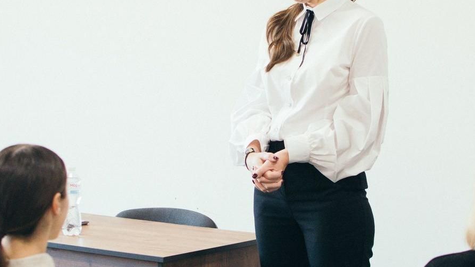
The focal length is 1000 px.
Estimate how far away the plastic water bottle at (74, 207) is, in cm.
373.6
